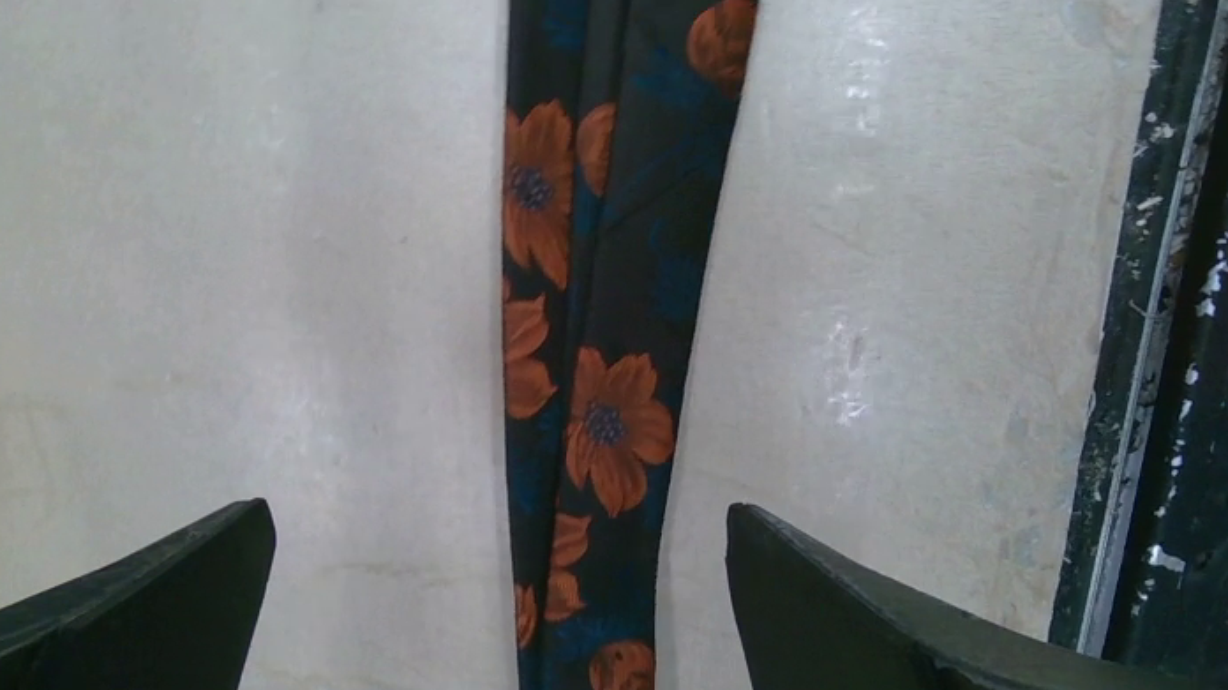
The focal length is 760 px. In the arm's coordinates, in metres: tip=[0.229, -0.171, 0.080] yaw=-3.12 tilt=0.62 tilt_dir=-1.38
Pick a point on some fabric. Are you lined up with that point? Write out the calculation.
Fabric: at (630, 37)
Going straight down, the gripper lands at: (533, 434)
Offset right in the image ≈ 0.023 m
Offset up in the image ≈ 0.100 m
Image right, in the arm's axes = (cos(yaw), sin(yaw)) = (cos(-3.12), sin(-3.12)) = (-1.000, -0.022)
Image up, in the arm's axes = (-sin(yaw), cos(yaw)) = (0.022, -1.000)
Move = offset right · image right + offset up · image up = 0.023 · (-1.000, -0.022) + 0.100 · (0.022, -1.000) = (-0.021, -0.101) m
New position = tip + move = (0.229, -0.171) + (-0.021, -0.101) = (0.208, -0.272) m
Distance to move = √((-0.021)² + (-0.101)²) = 0.103 m
Lined up (within 0.02 m)? 0.103 ≥ 0.02, so no
